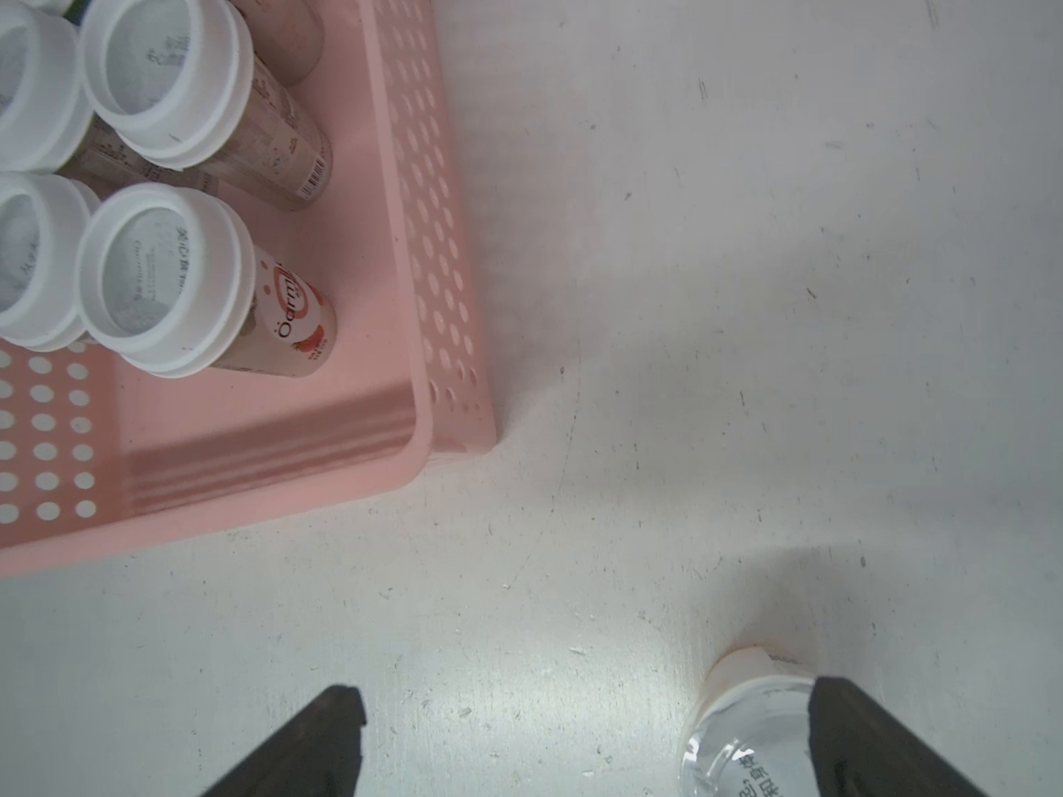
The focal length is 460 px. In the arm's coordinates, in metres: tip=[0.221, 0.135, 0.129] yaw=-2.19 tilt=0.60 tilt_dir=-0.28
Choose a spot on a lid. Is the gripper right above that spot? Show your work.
Lid: pixel (21, 220)
Spot straight below the gripper: (622, 579)
Error right in the picture ~ -0.256 m
Error up in the picture ~ 0.147 m
Picture right, in the arm's axes = (cos(yaw), sin(yaw)) = (cos(-2.19), sin(-2.19)) = (-0.580, -0.814)
Picture up, in the arm's axes = (-sin(yaw), cos(yaw)) = (0.814, -0.580)
Move = error right * picture right + error up * picture up = -0.256 * (-0.580, -0.814) + 0.147 * (0.814, -0.580) = (0.268, 0.123) m
Target = tip + move = (0.221, 0.135) + (0.268, 0.123) = (0.489, 0.258) m
Distance to move = sqrt(0.268**2 + 0.123**2) = 0.295 m
Lined up (within 0.02 m)? 0.295 >= 0.02, so no
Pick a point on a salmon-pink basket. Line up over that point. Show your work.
Salmon-pink basket: pixel (63, 459)
Spot straight below the gripper: (622, 579)
Error right in the picture ~ -0.299 m
Error up in the picture ~ 0.051 m
Picture right, in the arm's axes = (cos(yaw), sin(yaw)) = (cos(-2.19), sin(-2.19)) = (-0.580, -0.814)
Picture up, in the arm's axes = (-sin(yaw), cos(yaw)) = (0.814, -0.580)
Move = error right * picture right + error up * picture up = -0.299 * (-0.580, -0.814) + 0.051 * (0.814, -0.580) = (0.215, 0.214) m
Target = tip + move = (0.221, 0.135) + (0.215, 0.214) = (0.436, 0.349) m
Distance to move = sqrt(0.215**2 + 0.214**2) = 0.303 m
Lined up to begin with (within 0.02 m)? 0.303 >= 0.02, so no
